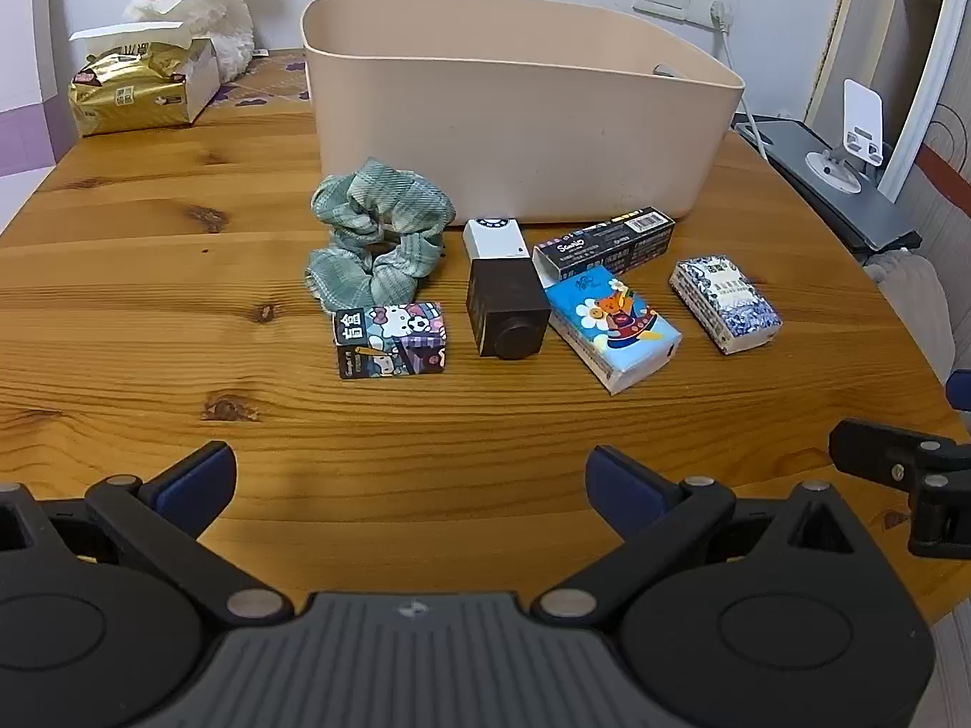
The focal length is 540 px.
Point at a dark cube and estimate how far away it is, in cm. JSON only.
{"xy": [509, 310], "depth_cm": 25.0}
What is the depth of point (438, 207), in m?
0.260
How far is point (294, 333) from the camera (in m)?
0.276
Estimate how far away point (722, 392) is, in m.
0.257
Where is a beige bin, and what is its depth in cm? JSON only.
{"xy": [537, 109], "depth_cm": 27.3}
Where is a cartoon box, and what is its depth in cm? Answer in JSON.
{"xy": [382, 339], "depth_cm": 24.5}
